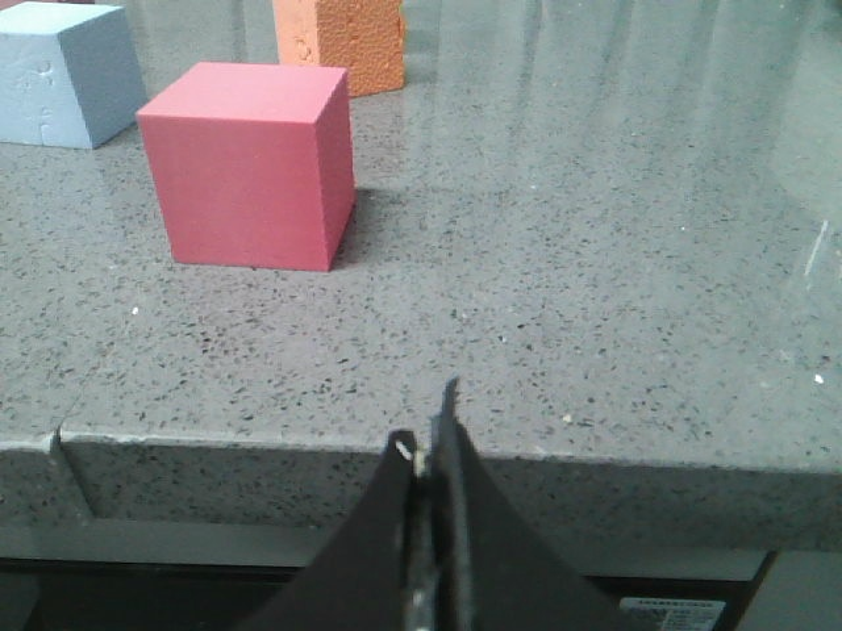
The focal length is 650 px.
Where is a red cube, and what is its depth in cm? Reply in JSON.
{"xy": [246, 141], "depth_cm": 22.2}
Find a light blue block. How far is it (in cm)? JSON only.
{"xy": [71, 84], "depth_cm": 32.5}
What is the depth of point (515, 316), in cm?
22.9
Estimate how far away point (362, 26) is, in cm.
39.2
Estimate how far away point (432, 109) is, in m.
0.40
